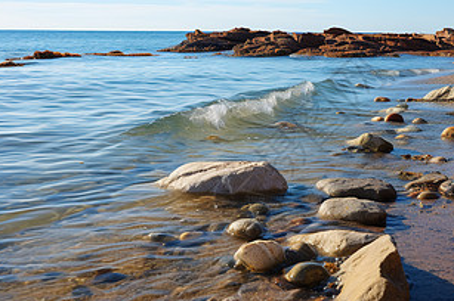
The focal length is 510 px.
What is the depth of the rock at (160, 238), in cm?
348.2
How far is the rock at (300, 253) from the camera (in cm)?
307.2
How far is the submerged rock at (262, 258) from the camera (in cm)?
296.3
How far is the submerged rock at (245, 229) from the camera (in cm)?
350.2
